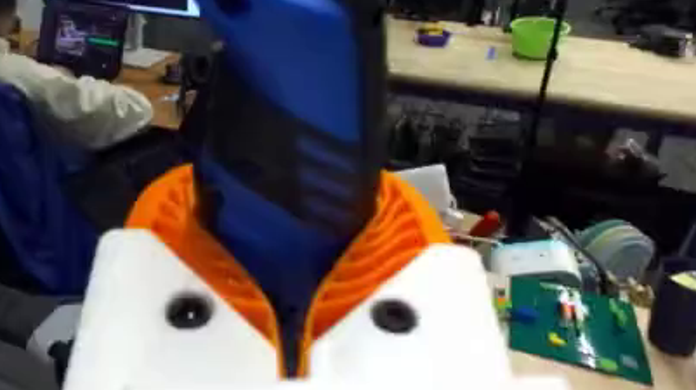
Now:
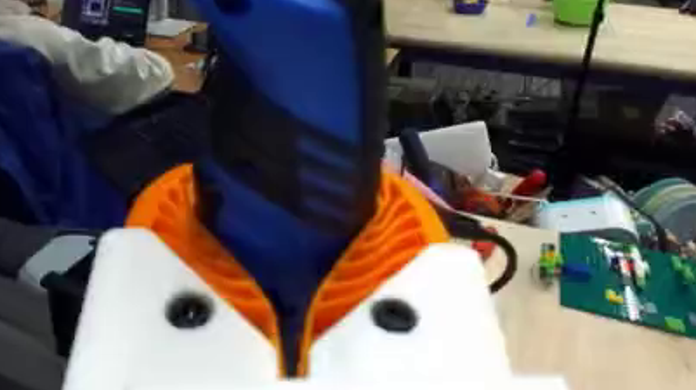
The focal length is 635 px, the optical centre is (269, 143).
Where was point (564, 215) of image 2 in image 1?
[516, 258]
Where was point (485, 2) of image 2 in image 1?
[448, 34]
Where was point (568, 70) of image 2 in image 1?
[525, 103]
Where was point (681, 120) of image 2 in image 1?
[631, 148]
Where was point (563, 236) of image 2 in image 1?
[513, 280]
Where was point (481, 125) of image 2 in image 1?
[440, 167]
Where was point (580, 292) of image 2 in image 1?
[526, 334]
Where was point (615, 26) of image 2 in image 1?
[569, 59]
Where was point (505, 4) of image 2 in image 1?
[467, 36]
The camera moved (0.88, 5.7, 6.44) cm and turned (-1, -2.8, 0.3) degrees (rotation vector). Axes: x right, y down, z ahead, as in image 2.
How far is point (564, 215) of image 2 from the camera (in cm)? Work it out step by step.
Same point in image 1: (516, 258)
Lens distortion: small
With the camera's turn undone = (516, 258) rotated by (1, 2.8, -0.3) degrees = (552, 247)
Shift in y = 247 - 215 = 32 px
Pixels from centre = 247 - 143 = 104 px
Depth = (focal length * move down - pixels from centre * move ahead) / shift = (635 * 5.7 - 104 * 6.44) / 32 = (3619.5 - 669.76) / 32 = 2949.74 / 32 = 92.2 cm
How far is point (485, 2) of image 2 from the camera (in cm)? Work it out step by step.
Same point in image 1: (448, 34)
Lens distortion: small
With the camera's turn undone = (448, 34) rotated by (1, 2.8, -0.3) degrees = (482, 20)
Shift in y = 20 - 2 = 18 px
Pixels from centre = 20 - 143 = -123 px
Depth = (focal length * move down - pixels from centre * move ahead) / shift = (635 * 5.7 - (-123) * 6.44) / 18 = (3619.5 - (-792.12)) / 18 = 4411.62 / 18 = 245.1 cm
